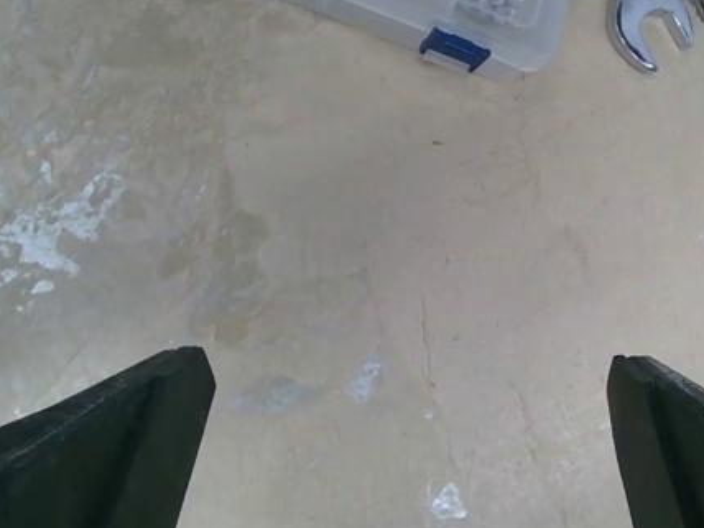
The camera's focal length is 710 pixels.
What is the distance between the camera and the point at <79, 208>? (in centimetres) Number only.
30.7
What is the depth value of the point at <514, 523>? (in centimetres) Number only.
33.3
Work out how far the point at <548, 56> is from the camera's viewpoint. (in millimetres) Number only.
307
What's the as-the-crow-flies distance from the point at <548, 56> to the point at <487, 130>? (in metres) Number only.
0.049
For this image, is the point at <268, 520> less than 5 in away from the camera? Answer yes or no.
no
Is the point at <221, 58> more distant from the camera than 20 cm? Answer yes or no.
yes
